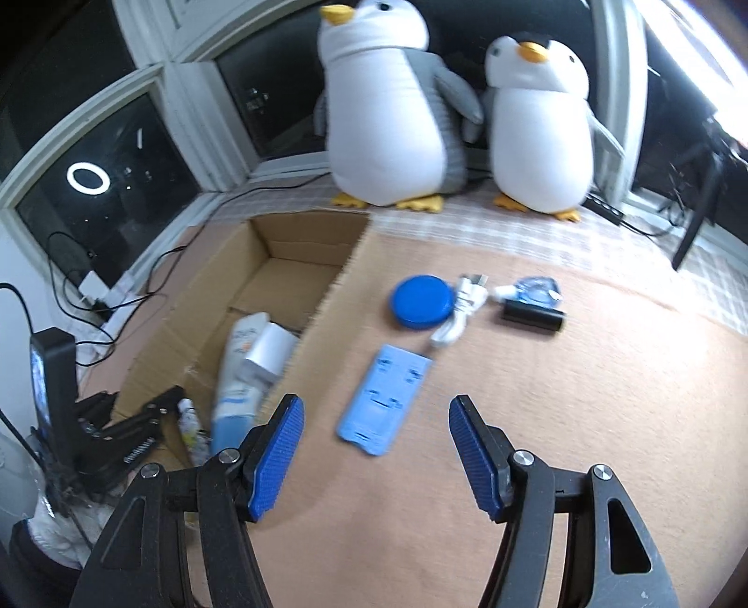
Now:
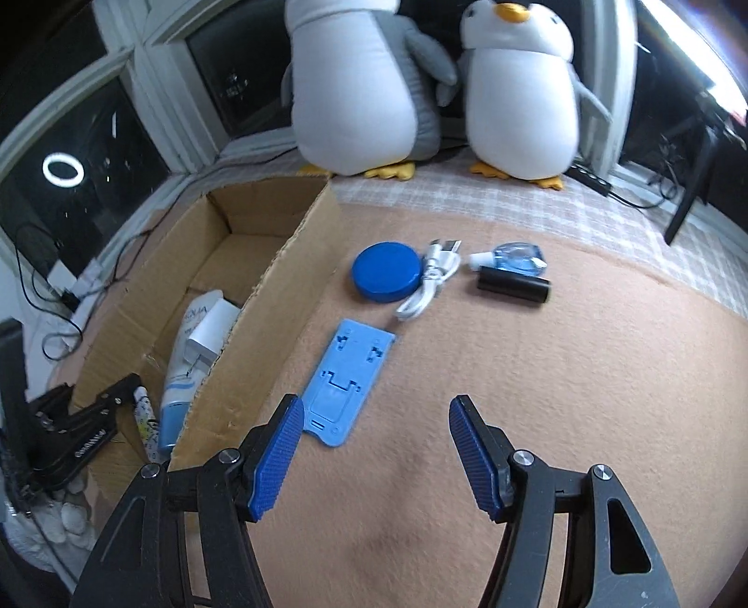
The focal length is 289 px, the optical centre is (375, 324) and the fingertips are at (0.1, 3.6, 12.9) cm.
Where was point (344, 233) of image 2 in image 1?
[382, 264]
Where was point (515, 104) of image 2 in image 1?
[535, 142]
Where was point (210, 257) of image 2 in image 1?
[252, 280]
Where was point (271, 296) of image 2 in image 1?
[327, 324]
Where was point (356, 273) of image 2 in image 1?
[395, 303]
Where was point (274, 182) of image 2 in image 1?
[316, 214]
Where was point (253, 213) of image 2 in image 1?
[294, 241]
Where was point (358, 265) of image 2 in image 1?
[397, 296]
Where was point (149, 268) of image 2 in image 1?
[195, 288]
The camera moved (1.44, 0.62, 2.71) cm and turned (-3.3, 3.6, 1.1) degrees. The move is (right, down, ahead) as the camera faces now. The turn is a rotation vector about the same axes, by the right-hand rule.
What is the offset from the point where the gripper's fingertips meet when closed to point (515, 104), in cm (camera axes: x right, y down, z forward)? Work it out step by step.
Match in image 1: (535, 142)
Lens distortion: too large to triangulate
Estimated depth ~ 17.9 cm
Right of the camera ~ 12.5 cm
Down from the camera ~ -19.6 cm
Offset = (right, down, depth) - fingertips = (12.5, -19.6, 17.9) - (0.1, 3.6, 12.9) = (12.4, -23.2, 5.0) cm
Between the fingers? no
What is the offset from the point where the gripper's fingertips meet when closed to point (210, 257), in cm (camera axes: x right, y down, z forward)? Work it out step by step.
Match in image 1: (252, 280)
Lens distortion: too large to triangulate
Estimated depth ~ 26.6 cm
Right of the camera ~ -17.6 cm
Down from the camera ~ -7.2 cm
Offset = (right, down, depth) - fingertips = (-17.6, -7.2, 26.6) - (0.1, 3.6, 12.9) = (-17.7, -10.8, 13.7) cm
Between the fingers? no
